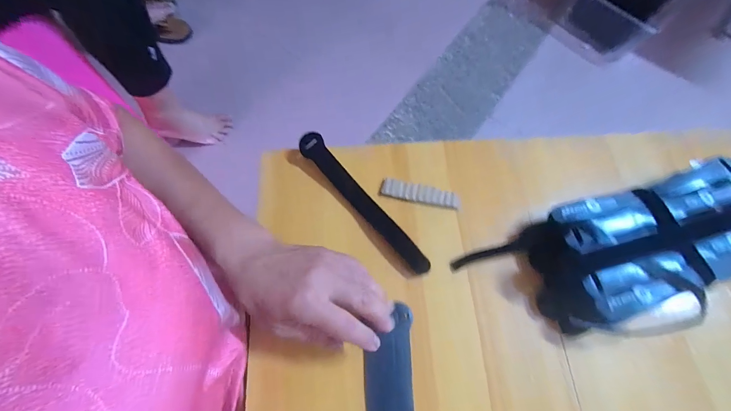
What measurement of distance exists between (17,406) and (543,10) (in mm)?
1404

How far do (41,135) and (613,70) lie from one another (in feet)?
4.71

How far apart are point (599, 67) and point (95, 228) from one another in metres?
1.39

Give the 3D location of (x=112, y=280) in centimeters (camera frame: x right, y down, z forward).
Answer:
(-13.8, 4.1, 18.2)

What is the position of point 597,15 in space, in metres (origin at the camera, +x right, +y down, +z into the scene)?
(0.732, -0.599, 1.053)

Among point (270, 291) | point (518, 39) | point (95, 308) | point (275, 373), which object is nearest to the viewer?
point (95, 308)

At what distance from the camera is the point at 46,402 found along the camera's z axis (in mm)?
160

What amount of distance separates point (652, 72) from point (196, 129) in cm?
147.4

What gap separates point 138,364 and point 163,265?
0.182ft

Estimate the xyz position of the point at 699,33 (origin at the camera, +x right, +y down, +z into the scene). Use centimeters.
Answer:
(116.0, -59.8, 115.8)

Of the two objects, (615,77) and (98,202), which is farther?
(615,77)

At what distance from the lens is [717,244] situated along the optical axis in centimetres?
31.6

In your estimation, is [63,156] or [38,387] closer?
[38,387]

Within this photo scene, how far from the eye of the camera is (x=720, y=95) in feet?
4.00

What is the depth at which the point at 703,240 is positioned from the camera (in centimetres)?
31.7

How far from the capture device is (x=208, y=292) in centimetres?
23.1

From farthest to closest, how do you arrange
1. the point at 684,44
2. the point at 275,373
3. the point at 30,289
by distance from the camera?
the point at 684,44 → the point at 275,373 → the point at 30,289

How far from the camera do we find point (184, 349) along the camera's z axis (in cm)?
20.8

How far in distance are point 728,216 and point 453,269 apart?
0.27m

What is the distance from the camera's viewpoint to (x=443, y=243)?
34.5cm

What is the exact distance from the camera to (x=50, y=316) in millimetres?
162

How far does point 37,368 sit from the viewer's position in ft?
0.52

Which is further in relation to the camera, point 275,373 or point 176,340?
point 275,373
